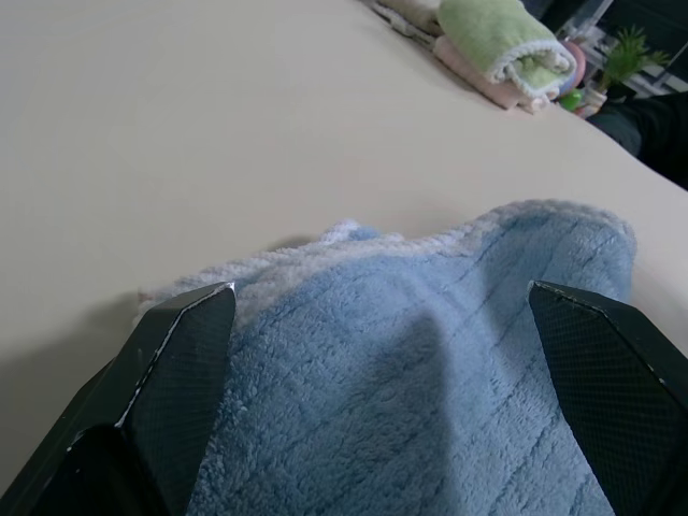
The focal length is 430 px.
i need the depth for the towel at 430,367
10.2 centimeters
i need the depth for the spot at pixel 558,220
14.6 centimeters
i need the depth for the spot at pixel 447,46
48.0 centimeters
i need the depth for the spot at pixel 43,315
11.0 centimeters
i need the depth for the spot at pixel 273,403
8.3 centimeters
